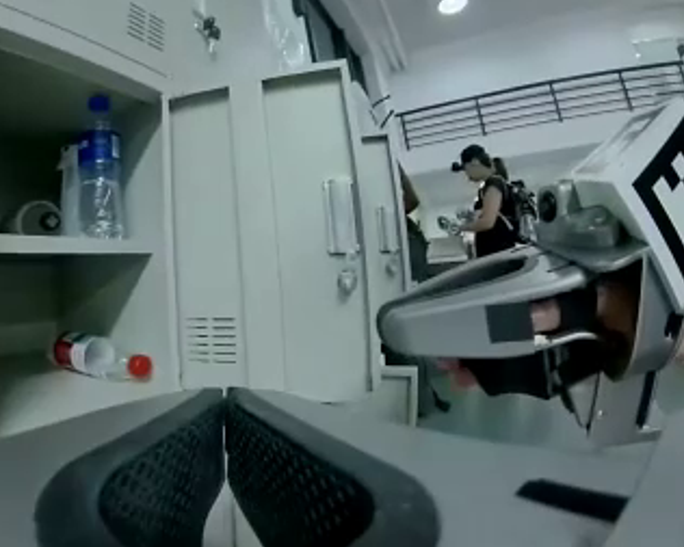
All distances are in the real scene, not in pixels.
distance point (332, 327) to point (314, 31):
4.38 m.
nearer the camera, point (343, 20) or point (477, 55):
Point (343, 20).
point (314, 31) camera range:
3.52 m.
